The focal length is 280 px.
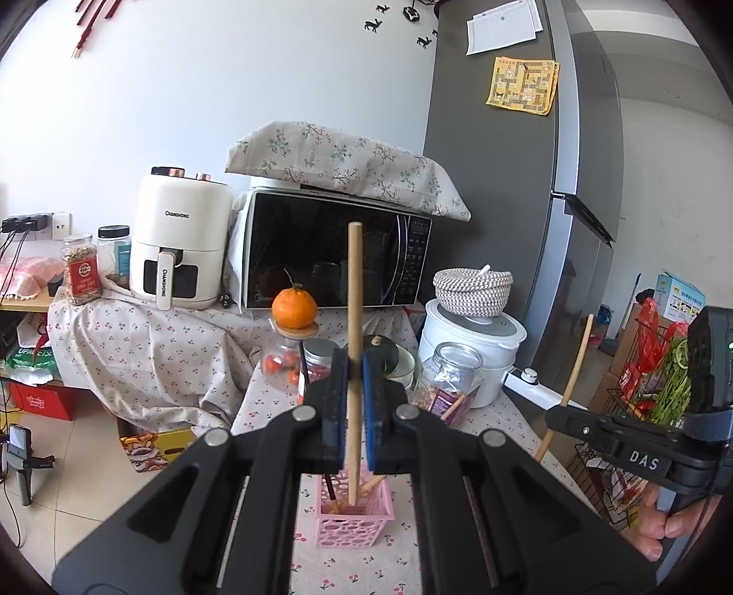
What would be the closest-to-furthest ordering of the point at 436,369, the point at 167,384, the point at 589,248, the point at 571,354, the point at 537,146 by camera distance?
the point at 436,369 → the point at 167,384 → the point at 537,146 → the point at 589,248 → the point at 571,354

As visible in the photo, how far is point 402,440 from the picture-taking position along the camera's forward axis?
0.074 meters

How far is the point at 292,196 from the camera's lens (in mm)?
523

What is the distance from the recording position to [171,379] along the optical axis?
0.510 meters

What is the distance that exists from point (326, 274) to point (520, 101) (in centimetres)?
74.2

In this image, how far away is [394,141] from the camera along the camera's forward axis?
36.16 inches

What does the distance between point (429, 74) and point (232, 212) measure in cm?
93.9

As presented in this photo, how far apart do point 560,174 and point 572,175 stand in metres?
0.037

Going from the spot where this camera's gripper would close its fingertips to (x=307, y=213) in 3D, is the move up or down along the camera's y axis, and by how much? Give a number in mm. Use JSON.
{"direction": "up", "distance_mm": 185}

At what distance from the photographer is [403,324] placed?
82.5 centimetres

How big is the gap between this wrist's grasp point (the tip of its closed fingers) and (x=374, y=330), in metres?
0.655

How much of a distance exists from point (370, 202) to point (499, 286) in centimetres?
33.0

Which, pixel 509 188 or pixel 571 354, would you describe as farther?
pixel 571 354

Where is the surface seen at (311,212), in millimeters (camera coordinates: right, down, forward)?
(-87, -152, 554)

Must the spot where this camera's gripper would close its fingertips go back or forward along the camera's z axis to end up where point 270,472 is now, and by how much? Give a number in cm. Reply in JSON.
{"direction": "back", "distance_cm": 7.5}

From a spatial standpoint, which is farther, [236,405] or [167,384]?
[236,405]

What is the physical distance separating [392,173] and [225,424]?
701 mm

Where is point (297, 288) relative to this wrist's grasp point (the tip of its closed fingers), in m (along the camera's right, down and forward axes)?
(-0.103, -0.033, 0.378)

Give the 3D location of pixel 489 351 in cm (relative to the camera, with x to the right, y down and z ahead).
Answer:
(25.0, 11.9, 47.0)

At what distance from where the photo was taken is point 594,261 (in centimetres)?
71.7

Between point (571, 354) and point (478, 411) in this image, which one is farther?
point (571, 354)

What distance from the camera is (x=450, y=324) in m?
0.508

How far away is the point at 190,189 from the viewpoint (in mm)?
477

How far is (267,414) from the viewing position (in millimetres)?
437

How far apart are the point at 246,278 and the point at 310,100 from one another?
62.1cm

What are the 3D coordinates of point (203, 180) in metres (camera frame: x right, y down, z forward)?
(-0.331, -0.236, 0.524)

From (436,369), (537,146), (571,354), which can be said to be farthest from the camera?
(571,354)
